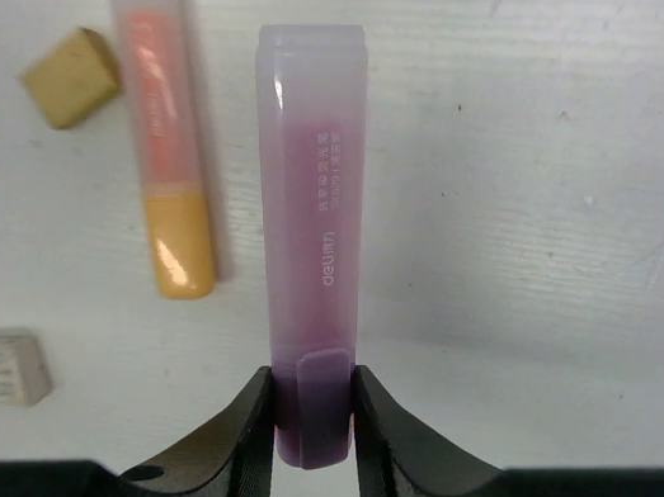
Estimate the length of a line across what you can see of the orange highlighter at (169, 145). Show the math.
Real size ≈ 2.3 cm
Edge pixels: (137, 150), (199, 142)
Size in the image = √((199 − 137)² + (150 − 142)²) = 63 px
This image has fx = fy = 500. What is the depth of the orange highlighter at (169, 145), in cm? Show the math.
Distance from the camera = focal length × real size / size in the image = 500 × 2.3 / 63 = 18.3 cm
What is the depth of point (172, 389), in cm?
23.3
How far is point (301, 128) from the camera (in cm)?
10.1
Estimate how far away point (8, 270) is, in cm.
22.6
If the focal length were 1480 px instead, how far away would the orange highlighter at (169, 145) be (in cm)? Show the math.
Distance from the camera = focal length × real size / size in the image = 1480 × 2.3 / 63 = 54.0 cm
